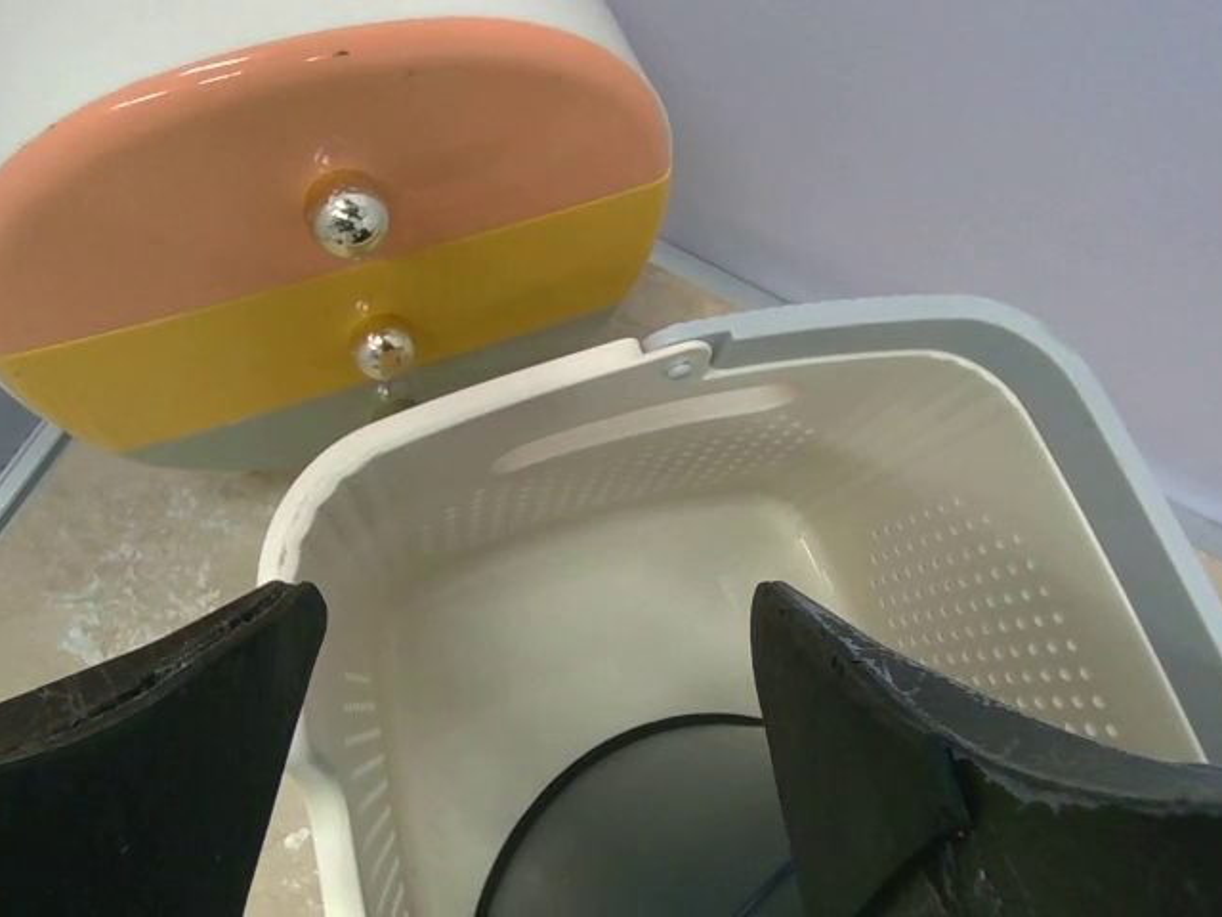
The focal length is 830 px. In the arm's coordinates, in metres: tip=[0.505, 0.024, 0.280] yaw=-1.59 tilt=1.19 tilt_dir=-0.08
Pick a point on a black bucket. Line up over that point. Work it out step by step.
Black bucket: pixel (669, 822)
Going straight down, the gripper lands at: (469, 701)
Error right in the picture ~ 0.092 m
Error up in the picture ~ -0.053 m
Picture right, in the arm's axes = (cos(yaw), sin(yaw)) = (cos(-1.59), sin(-1.59)) = (-0.019, -1.000)
Picture up, in the arm's axes = (-sin(yaw), cos(yaw)) = (1.000, -0.019)
Move = error right * picture right + error up * picture up = 0.092 * (-0.019, -1.000) + (-0.053) * (1.000, -0.019) = (-0.055, -0.091) m
Goal = tip + move = (0.505, 0.024) + (-0.055, -0.091) = (0.450, -0.067) m
Length of the move = sqrt((-0.055)**2 + (-0.091)**2) = 0.106 m
Lined up to begin with (within 0.02 m)? 0.106 >= 0.02, so no
